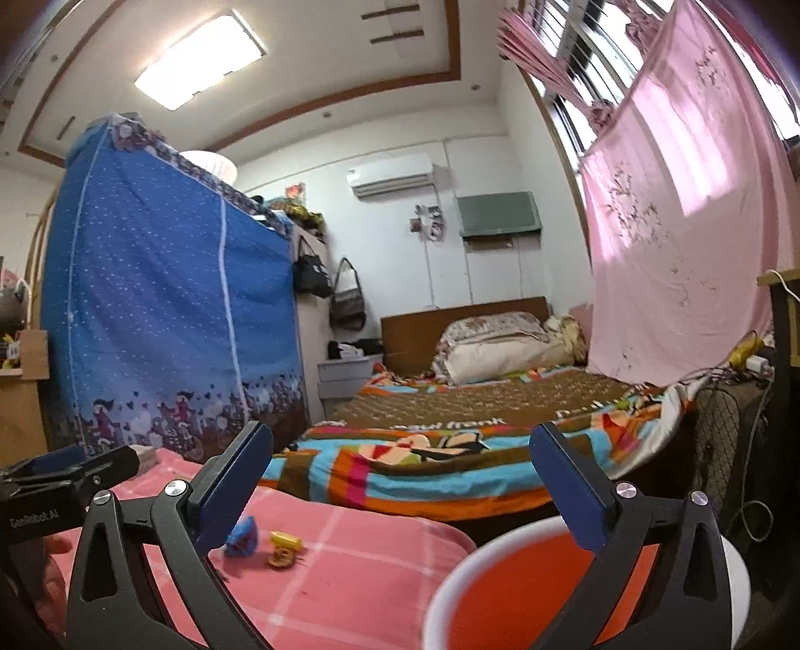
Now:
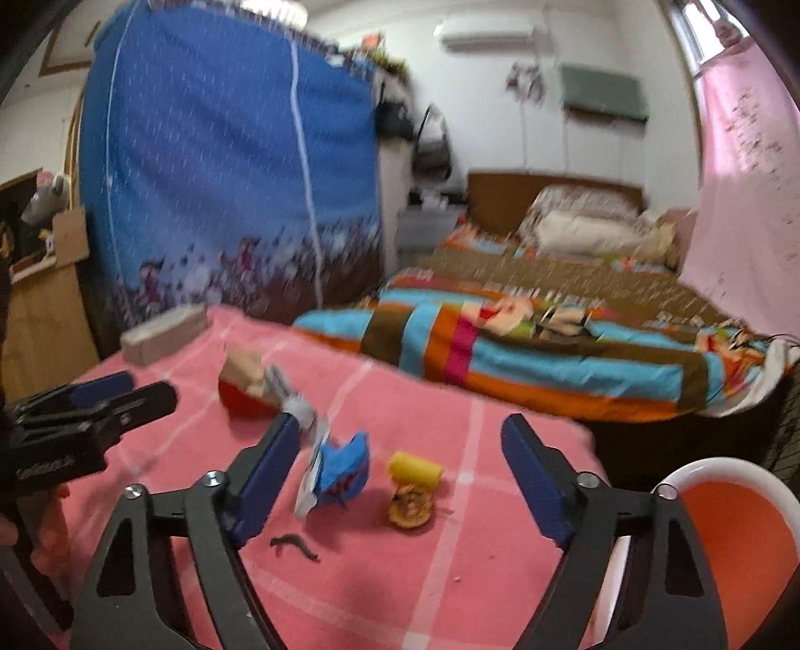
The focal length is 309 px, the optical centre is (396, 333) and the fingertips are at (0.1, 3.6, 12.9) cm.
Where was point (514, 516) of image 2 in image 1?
[347, 565]
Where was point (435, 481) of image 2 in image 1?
[295, 545]
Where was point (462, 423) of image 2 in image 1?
[323, 520]
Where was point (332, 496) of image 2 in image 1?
[236, 550]
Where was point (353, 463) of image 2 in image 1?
[244, 530]
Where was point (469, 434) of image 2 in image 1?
[326, 525]
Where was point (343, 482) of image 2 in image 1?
[241, 542]
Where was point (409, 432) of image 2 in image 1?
[287, 524]
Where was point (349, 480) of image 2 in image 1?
[245, 542]
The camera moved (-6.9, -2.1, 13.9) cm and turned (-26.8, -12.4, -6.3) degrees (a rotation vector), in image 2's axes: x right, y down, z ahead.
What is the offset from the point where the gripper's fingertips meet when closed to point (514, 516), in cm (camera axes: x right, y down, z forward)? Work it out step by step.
Same point in image 1: (347, 565)
Lens distortion: too large to triangulate
Estimated depth: about 13.9 cm
Right of the camera: about 6.5 cm
Down from the camera: about 10.1 cm
Offset = (right, down, depth) - fingertips = (6.5, 10.1, 13.9) - (0.1, 3.6, 12.9) = (6.4, 6.5, 1.0) cm
If I closed now, would that point be between the fingertips? no
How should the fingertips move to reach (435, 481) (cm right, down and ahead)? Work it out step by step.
Same point in image 1: (295, 545)
Lens distortion: too large to triangulate
Estimated depth: about 15.2 cm
Right of the camera: about 2.1 cm
Down from the camera: about 8.0 cm
Offset = (right, down, depth) - fingertips = (2.1, 8.0, 15.2) - (0.1, 3.6, 12.9) = (2.0, 4.4, 2.3) cm
If I closed now, would that point be between the fingertips? no
